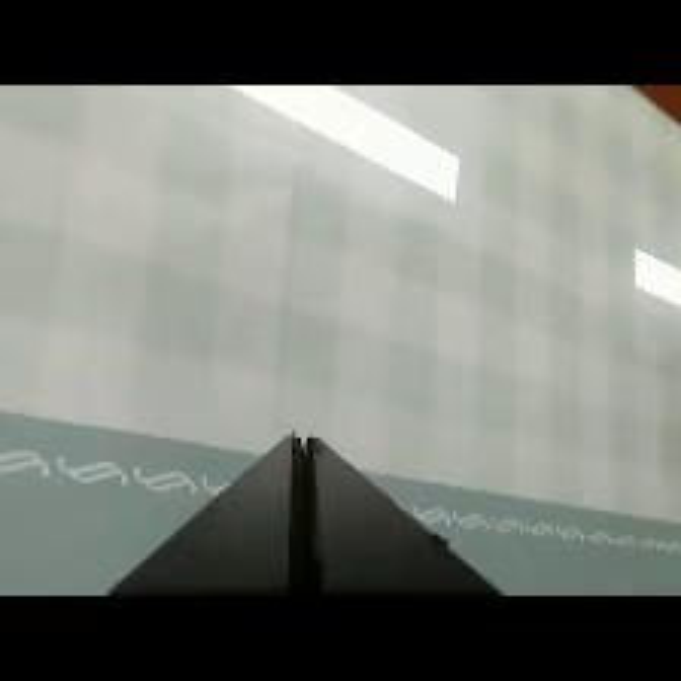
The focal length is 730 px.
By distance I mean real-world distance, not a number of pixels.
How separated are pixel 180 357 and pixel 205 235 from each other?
0.208ft

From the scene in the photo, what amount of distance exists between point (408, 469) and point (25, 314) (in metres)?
0.228

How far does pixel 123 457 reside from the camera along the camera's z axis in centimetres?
32.1

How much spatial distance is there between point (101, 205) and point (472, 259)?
0.253 meters

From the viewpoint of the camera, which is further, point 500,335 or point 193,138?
point 500,335

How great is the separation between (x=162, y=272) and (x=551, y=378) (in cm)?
30.3

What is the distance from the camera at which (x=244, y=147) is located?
0.384 meters

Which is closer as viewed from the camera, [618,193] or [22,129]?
[22,129]

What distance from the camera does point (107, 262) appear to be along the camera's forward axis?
32.9cm

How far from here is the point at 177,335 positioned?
1.134 feet

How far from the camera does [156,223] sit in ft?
1.138

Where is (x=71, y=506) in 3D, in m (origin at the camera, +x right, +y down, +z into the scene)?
(-0.102, 0.064, 0.304)

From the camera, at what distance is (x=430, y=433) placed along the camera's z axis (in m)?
0.439

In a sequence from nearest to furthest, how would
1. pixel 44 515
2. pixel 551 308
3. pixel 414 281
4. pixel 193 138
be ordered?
pixel 44 515 < pixel 193 138 < pixel 414 281 < pixel 551 308

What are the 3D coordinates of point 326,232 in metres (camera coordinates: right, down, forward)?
(0.005, -0.067, 0.411)

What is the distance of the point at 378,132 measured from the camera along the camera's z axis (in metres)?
0.448

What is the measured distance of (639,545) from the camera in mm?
557

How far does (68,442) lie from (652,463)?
0.467m

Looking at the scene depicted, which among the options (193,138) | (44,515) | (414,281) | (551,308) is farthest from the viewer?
(551,308)

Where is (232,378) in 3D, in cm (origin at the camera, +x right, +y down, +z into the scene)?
(-4.2, 1.3, 36.1)

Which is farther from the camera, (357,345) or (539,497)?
(539,497)

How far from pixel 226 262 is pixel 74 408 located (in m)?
0.106

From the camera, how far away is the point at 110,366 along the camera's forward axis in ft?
1.061
